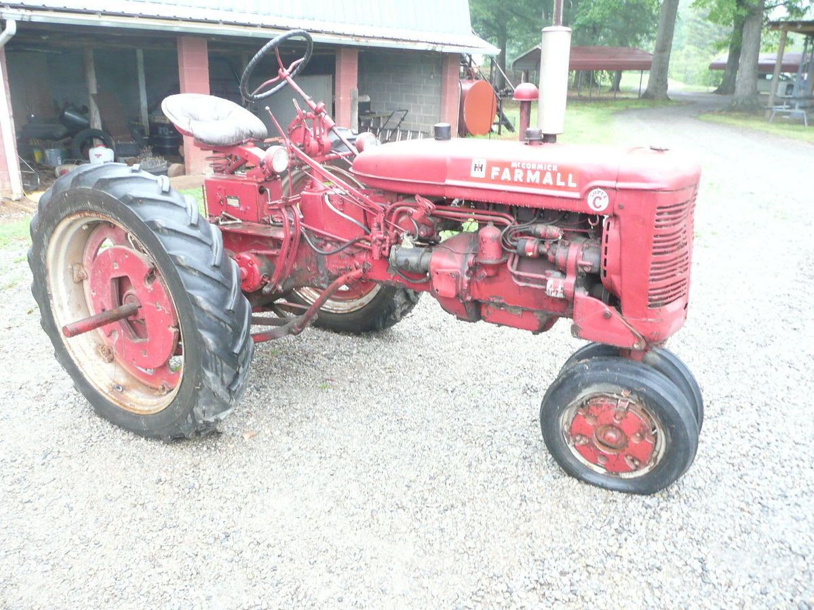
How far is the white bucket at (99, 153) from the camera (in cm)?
920.3
